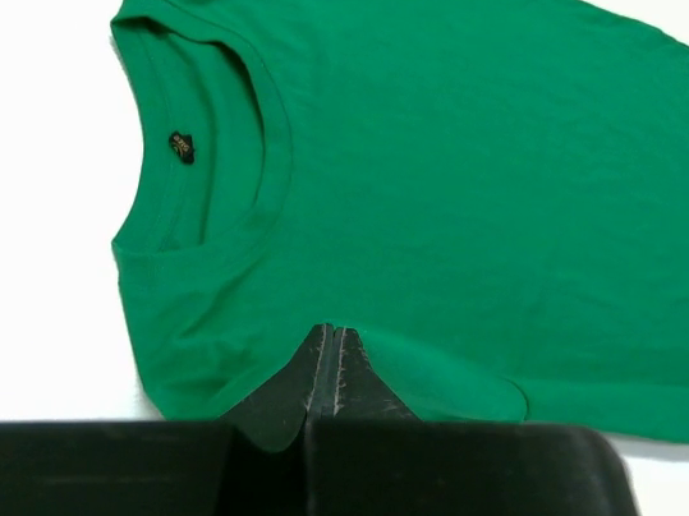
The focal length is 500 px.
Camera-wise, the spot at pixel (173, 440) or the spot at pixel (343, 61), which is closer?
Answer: The spot at pixel (173, 440).
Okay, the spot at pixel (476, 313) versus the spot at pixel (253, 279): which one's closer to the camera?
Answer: The spot at pixel (253, 279).
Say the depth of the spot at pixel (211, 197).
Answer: 30.0 cm.
